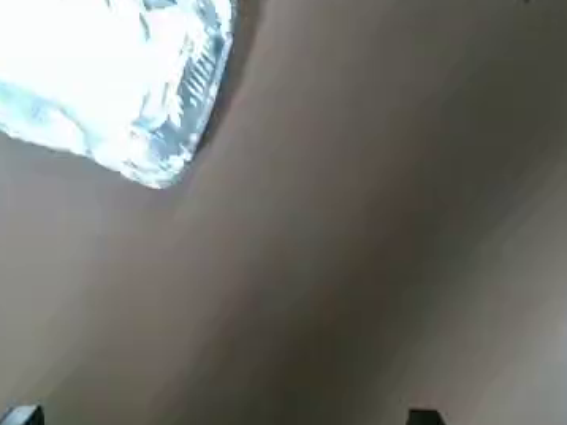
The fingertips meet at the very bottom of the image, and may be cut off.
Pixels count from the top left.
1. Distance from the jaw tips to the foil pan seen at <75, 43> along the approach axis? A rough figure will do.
0.30 metres
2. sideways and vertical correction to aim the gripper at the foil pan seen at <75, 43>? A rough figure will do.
left 0.13 metres / up 0.14 metres
